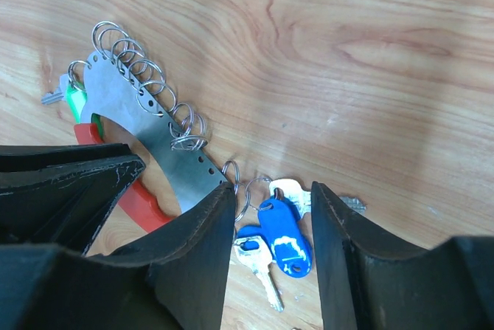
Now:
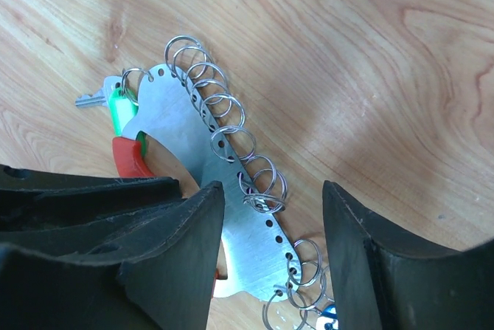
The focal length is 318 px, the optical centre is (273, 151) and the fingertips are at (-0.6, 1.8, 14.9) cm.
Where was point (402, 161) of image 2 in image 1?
[246, 92]
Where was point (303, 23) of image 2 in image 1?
[154, 15]
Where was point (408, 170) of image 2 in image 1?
[251, 97]
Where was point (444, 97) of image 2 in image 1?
[254, 33]
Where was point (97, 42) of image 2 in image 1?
[37, 82]
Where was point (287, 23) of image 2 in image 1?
[144, 19]
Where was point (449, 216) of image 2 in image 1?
[289, 122]
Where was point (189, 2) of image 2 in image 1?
[83, 28]
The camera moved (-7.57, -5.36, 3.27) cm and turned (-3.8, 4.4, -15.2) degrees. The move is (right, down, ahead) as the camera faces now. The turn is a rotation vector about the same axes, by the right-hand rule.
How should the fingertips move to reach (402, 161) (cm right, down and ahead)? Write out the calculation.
Match in image 1: (246, 92)
Lens distortion: small
With the camera's turn undone = (246, 92) rotated by (3.8, -4.4, 15.2) degrees = (241, 61)
Parallax in x = 241 − 402 = -161 px
Pixels from centre = 241 − 273 = -32 px
Depth = (focal length × move right − pixels from centre × move ahead) / parallax = (318 × (-7.57) − (-32) × 3.27) / (-161) = (-2407.26 − (-104.64)) / (-161) = -2302.62 / (-161) = 14.3 cm
Right of the camera = (x − centre x) × depth / focal length = (402 − 273) × 14.3 / 318 = 5.8 cm
Down from the camera = (y − centre y) × depth / focal length = (161 − 151) × 14.3 / 318 = 0.4 cm
From the fingertips = (right, down, depth) − fingertips = (5.8, 0.4, 14.3) − (-0.6, 1.8, 14.9) = (6.4, -1.4, -0.6) cm
Between the fingers? no
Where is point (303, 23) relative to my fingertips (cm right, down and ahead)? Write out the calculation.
Match in image 1: (154, 15)
Lens distortion: small
With the camera's turn undone = (154, 15) rotated by (3.8, -4.4, 15.2) degrees = (167, -47)
Parallax in x = 167 − 303 = -136 px
Pixels from centre = 167 − 273 = -106 px
Depth = (focal length × move right − pixels from centre × move ahead) / parallax = (318 × (-7.57) − (-106) × 3.27) / (-136) = (-2407.26 − (-346.62)) / (-136) = -2060.64 / (-136) = 15.2 cm
Right of the camera = (x − centre x) × depth / focal length = (303 − 273) × 15.2 / 318 = 1.4 cm
Down from the camera = (y − centre y) × depth / focal length = (23 − 151) × 15.2 / 318 = -6.1 cm
From the fingertips = (right, down, depth) − fingertips = (1.4, -6.1, 15.2) − (-0.6, 1.8, 14.9) = (2.0, -7.9, 0.3) cm
Between the fingers? no
